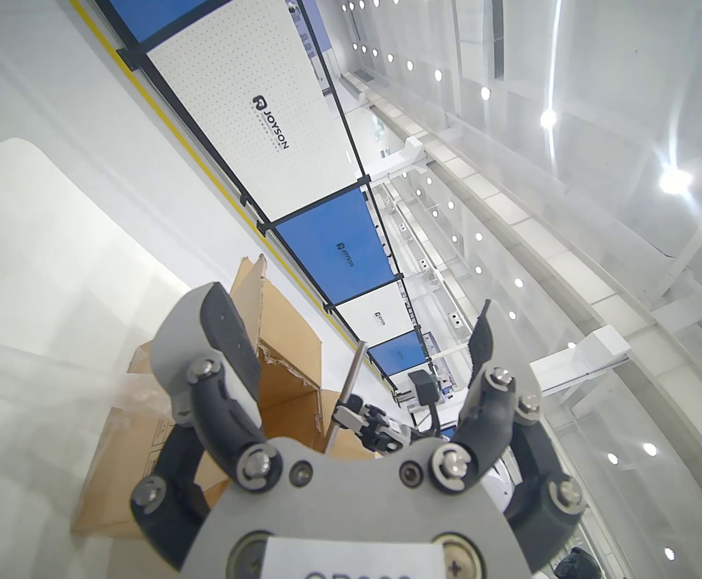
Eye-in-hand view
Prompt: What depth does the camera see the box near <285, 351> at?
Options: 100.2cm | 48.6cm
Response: 48.6cm

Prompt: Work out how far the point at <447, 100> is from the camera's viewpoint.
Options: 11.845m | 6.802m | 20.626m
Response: 6.802m

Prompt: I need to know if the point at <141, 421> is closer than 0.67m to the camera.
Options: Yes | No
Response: Yes

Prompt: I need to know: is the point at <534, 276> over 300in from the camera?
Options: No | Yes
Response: No

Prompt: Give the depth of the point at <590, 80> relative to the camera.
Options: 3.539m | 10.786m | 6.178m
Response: 3.539m

